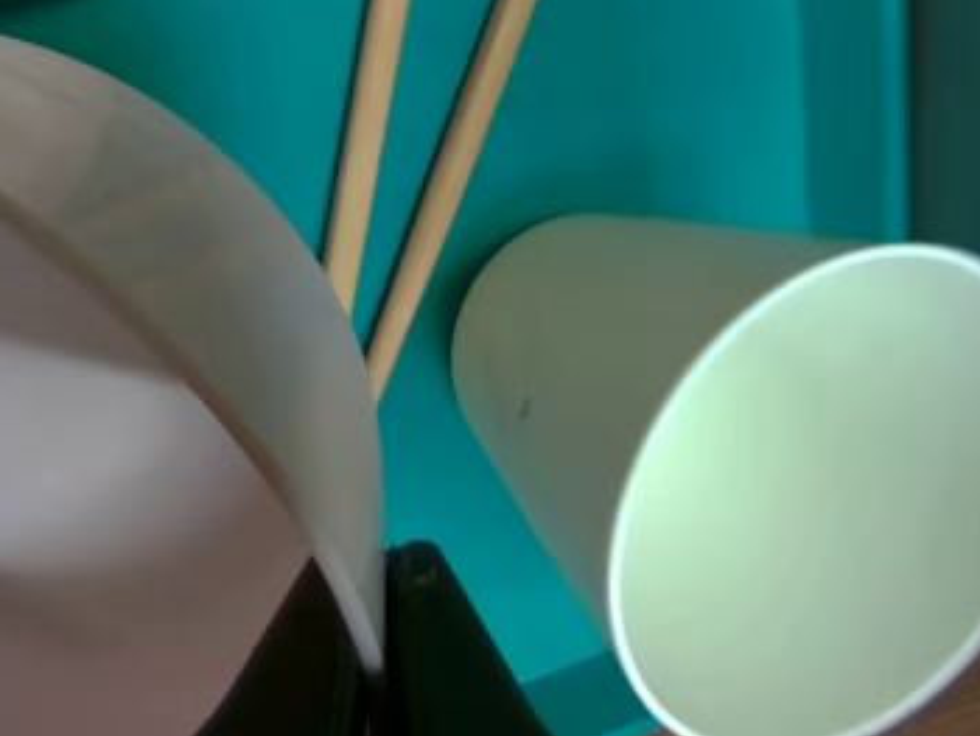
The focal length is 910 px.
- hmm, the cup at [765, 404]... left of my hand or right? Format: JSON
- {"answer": "right"}
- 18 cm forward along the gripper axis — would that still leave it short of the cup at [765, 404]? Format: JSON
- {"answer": false}
